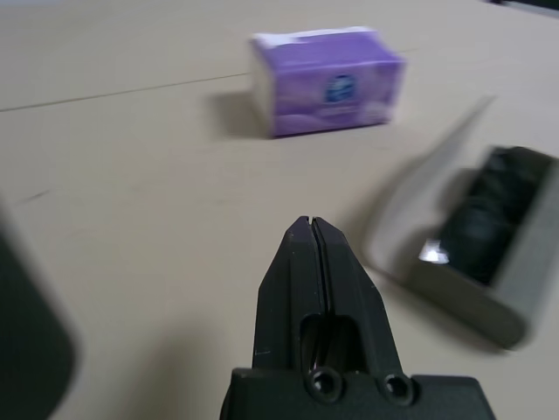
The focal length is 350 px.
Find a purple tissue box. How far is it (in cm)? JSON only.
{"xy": [327, 79], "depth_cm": 28.1}
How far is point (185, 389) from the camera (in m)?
0.15
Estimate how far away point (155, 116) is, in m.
0.34
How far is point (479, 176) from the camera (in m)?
0.23
